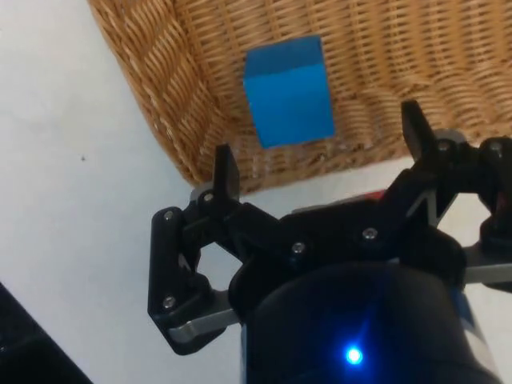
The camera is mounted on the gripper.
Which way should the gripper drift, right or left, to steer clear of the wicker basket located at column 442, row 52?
left
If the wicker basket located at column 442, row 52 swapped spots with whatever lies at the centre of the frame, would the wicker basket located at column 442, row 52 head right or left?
left
